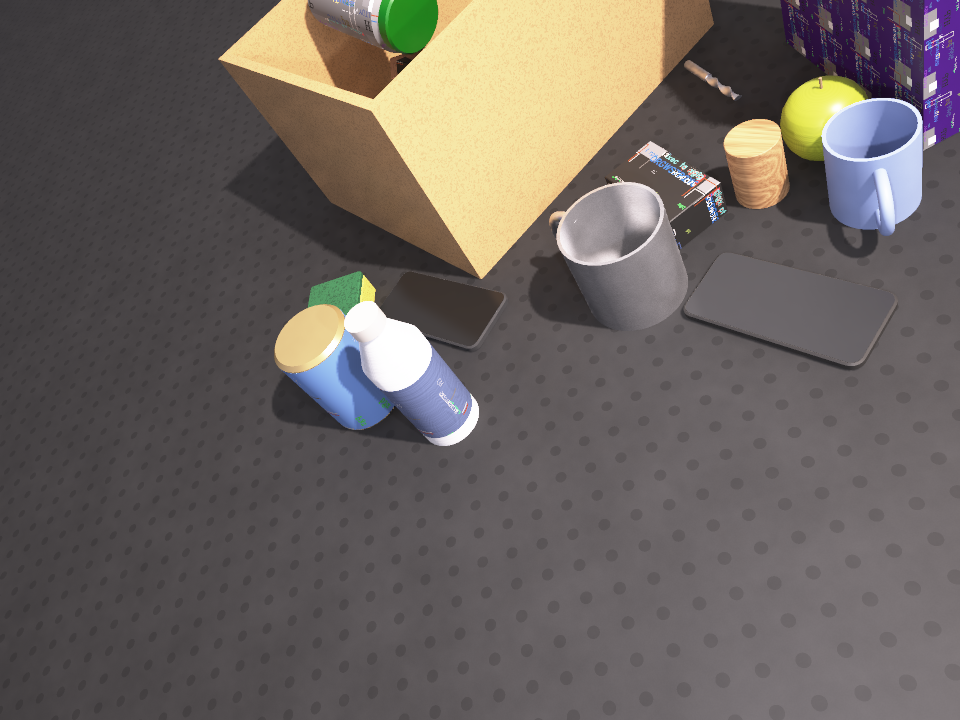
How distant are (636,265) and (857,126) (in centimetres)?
21.6

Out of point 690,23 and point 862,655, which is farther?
point 690,23

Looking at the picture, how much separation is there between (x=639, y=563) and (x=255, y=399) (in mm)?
464

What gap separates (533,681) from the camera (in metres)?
0.543

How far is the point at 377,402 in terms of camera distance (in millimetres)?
722

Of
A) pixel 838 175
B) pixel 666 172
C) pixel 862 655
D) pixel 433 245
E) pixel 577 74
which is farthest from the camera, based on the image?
pixel 433 245

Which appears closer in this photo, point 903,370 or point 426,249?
point 903,370

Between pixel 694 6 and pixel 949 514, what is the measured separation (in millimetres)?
594

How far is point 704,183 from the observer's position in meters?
0.688

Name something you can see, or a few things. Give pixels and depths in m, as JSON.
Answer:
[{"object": "box", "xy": [676, 189], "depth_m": 0.698}]

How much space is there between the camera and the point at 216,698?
64.5 centimetres

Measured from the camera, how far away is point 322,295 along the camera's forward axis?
0.836 meters

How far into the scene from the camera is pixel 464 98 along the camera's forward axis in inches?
27.18

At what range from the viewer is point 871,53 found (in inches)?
25.82

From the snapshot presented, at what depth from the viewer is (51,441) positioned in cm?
95.4

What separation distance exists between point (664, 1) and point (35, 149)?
1.308 m

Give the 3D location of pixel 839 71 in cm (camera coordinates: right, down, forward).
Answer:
(33.5, -26.9, 72.6)

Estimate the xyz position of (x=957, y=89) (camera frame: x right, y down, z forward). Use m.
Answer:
(0.380, -0.215, 0.618)
